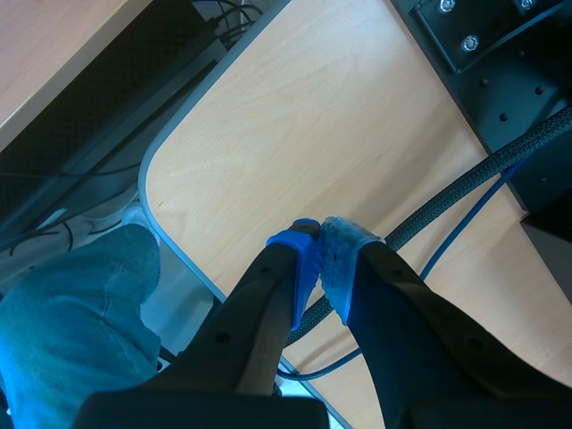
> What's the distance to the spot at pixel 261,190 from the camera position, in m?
Around 0.274 meters.
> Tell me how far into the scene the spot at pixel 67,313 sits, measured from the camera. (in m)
I'd estimate 0.576 meters.
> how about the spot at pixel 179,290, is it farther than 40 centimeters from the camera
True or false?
True.
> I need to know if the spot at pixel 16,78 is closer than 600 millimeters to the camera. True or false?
True.
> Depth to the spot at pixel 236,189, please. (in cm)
The camera is 27.3 centimeters from the spot at pixel 236,189.
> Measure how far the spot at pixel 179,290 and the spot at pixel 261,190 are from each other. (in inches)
It comes to 34.8 inches.
